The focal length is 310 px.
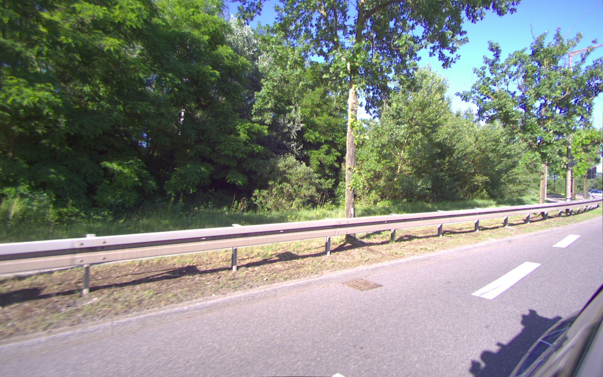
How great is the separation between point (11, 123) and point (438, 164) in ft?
74.5

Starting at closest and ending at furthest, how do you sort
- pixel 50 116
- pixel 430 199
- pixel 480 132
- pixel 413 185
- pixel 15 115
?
pixel 50 116, pixel 15 115, pixel 413 185, pixel 430 199, pixel 480 132

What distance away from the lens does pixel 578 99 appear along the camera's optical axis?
519 inches

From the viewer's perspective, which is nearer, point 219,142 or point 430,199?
point 219,142

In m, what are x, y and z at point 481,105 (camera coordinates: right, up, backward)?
(7.12, 2.94, -12.04)

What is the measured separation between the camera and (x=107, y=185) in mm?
10976

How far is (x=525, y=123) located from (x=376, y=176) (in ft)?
26.1

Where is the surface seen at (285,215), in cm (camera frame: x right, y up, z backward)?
(-43, -107, -1129)

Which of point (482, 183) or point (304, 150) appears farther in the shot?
point (482, 183)

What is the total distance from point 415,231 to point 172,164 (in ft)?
39.3

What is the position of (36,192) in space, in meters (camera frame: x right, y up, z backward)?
(-6.76, -0.20, -8.07)

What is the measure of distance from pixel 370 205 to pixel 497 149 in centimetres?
1267

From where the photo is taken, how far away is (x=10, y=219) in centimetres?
789

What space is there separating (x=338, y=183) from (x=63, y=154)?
571 inches

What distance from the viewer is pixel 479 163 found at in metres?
22.6

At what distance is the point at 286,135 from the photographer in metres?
16.5

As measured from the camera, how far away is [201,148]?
1305 centimetres

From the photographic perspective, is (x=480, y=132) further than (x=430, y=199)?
Yes

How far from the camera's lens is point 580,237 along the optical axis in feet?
30.7

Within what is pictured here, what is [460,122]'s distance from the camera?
19.3 m

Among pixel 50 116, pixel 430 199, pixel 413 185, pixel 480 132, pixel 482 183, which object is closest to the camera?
pixel 50 116

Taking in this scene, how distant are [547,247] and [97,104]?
13305mm

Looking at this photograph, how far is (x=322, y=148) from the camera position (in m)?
17.2
